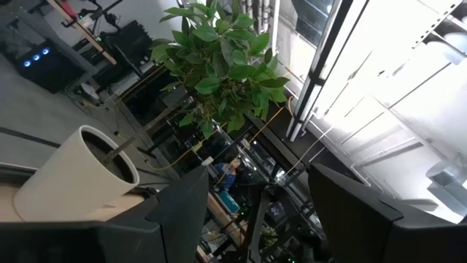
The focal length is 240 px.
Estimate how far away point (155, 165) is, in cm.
475.6
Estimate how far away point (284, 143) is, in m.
4.949
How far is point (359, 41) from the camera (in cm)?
269.3
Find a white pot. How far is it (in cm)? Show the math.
Location: (74, 185)
Opposite edges: (48, 159), (95, 209)
Size in pixels = sqrt((95 - 48)**2 + (209 - 159)**2) = 69 px
Real size ~ 10.6 cm
Distance = focal length * real size / size in pixels = 240 * 10.6 / 69 = 36.9 cm
